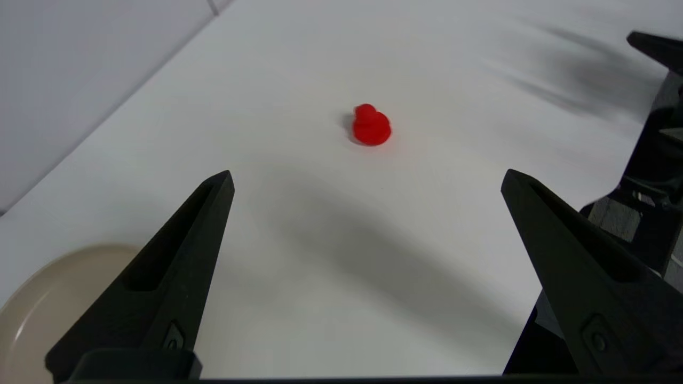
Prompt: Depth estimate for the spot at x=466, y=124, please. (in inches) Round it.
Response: Approx. 17 in.

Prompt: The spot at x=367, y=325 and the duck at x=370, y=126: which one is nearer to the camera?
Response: The spot at x=367, y=325.

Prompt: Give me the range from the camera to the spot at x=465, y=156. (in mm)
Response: Approx. 416 mm.

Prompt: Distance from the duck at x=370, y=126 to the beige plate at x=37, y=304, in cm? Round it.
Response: Approx. 42 cm.

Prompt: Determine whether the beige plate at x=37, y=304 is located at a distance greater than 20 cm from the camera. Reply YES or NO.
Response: YES.

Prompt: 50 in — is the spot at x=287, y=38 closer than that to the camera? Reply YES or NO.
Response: YES.

